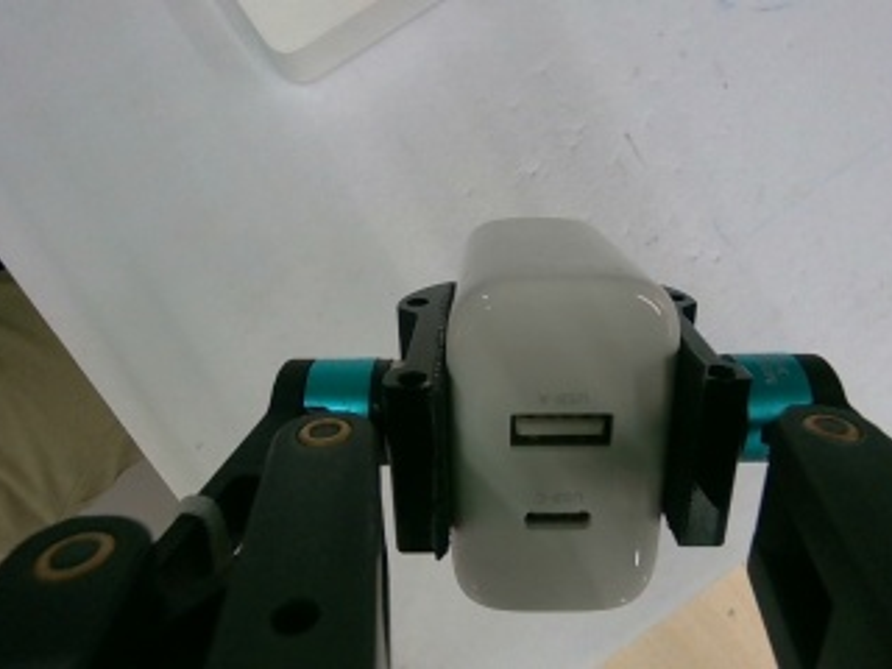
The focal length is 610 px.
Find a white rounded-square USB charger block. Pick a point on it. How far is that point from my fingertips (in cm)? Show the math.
Where the fingertips would meet: at (529, 369), depth ≈ 11.2 cm
White rounded-square USB charger block: at (561, 338), depth ≈ 8.3 cm
Ahead = object depth − fingertip depth = 8.3 − 11.2 = -2.9 cm
Right of the fingertips ≈ 0.2 cm
Down from the fingertips ≈ -0.6 cm
Total distance = √(ahead² + right² + down²) = √((-2.9)² + 0.2² + (-0.6)²) = 3.0 cm
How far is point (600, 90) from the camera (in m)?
0.252
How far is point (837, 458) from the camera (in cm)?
6.7
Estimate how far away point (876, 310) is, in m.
0.269
